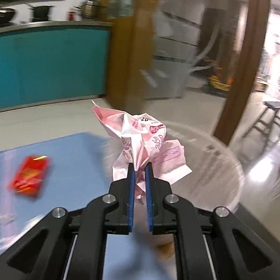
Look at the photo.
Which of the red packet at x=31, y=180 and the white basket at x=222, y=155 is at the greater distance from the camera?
white basket

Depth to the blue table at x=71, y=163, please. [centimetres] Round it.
32

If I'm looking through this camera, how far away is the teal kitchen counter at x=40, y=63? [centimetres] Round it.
110

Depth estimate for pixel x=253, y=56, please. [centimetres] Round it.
40

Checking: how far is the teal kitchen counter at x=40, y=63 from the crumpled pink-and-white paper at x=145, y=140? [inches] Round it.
57

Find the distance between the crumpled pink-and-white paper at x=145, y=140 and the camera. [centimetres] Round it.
14

